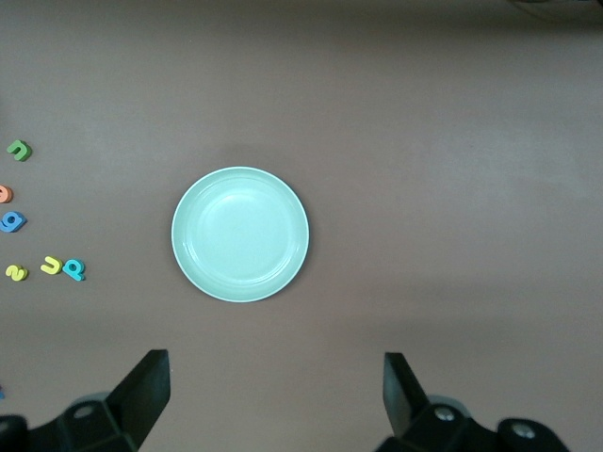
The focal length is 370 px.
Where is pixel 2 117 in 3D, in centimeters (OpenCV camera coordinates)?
(-44.2, -16.2, 53.0)

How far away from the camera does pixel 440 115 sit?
1.824ft

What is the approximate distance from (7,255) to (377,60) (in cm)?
63.2

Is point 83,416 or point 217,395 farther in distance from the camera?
point 217,395

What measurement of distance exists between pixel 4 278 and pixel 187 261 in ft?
0.931

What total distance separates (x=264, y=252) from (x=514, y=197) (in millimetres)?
401

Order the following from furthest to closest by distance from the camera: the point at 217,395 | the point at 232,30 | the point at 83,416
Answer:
the point at 217,395 → the point at 232,30 → the point at 83,416

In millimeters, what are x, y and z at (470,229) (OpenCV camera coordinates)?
(262, 3, 570)

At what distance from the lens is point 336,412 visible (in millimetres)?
581

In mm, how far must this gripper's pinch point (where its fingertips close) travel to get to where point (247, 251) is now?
397

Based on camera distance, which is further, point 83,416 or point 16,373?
point 16,373

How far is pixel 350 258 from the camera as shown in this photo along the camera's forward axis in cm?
56.6

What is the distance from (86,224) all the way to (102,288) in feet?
0.330

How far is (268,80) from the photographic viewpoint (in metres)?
0.542

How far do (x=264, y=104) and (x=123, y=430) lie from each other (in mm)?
502

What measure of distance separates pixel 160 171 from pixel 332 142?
262 mm

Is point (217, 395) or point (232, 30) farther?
point (217, 395)

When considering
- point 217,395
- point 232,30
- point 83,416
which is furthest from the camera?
point 217,395

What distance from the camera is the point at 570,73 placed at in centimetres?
56.0

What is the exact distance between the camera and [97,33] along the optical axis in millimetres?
528

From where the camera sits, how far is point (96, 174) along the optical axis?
54.2cm

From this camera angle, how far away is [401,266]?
0.569 metres

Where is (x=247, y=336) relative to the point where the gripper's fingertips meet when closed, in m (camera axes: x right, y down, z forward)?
(-0.077, 0.111, 0.404)

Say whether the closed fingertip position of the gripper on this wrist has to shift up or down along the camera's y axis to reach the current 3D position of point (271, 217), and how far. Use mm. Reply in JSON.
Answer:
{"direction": "up", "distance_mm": 74}

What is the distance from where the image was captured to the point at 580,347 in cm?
58.8

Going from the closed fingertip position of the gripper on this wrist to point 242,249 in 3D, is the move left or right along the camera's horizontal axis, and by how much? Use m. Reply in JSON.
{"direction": "left", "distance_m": 0.082}

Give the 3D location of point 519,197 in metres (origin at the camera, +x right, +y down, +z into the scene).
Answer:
(0.339, -0.048, 0.570)
